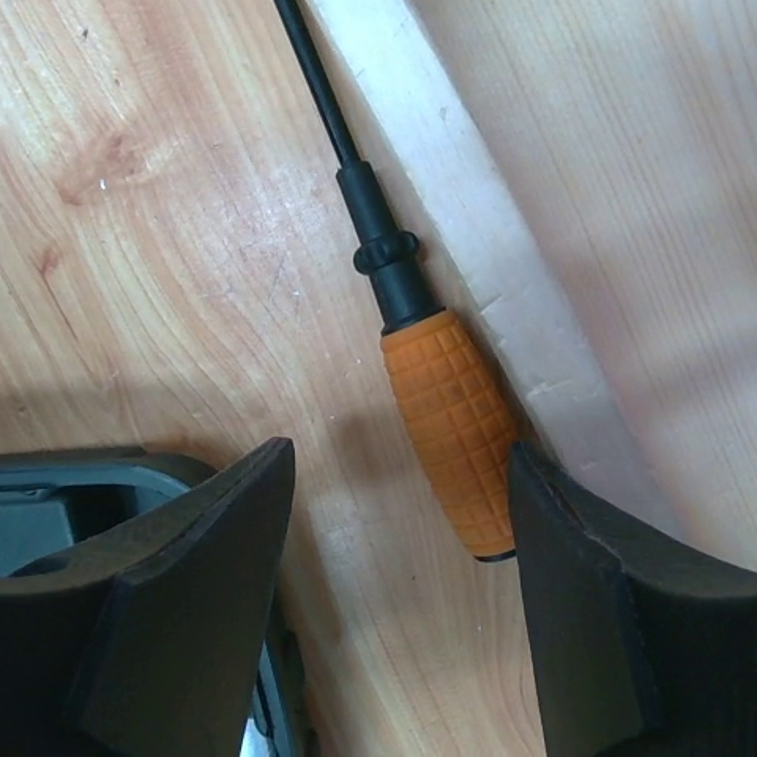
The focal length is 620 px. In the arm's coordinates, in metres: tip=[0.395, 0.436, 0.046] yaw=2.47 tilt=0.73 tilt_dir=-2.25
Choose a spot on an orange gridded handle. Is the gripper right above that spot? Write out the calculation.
Orange gridded handle: pixel (459, 425)
Spot straight below the gripper: (402, 431)
Gap right in the image: about 0.014 m
Gap up in the image: about 0.008 m
Image right, in the arm's axes = (cos(yaw), sin(yaw)) = (cos(2.47), sin(2.47)) = (-0.783, 0.622)
Image up, in the arm's axes = (-sin(yaw), cos(yaw)) = (-0.622, -0.783)
Move = gap right * image right + gap up * image up = 0.014 * (-0.783, 0.622) + 0.008 * (-0.622, -0.783) = (-0.016, 0.002) m
Goal = tip + move = (0.395, 0.436) + (-0.016, 0.002) = (0.379, 0.438) m
Length of the move = sqrt((-0.016)^2 + 0.002^2) = 0.016 m
Lined up (within 0.02 m)? 0.016 < 0.02, so yes
